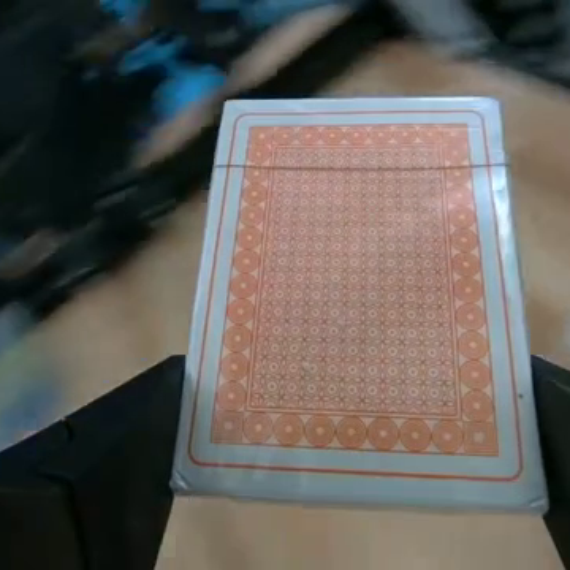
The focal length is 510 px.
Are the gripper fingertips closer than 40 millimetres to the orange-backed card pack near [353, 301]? Yes
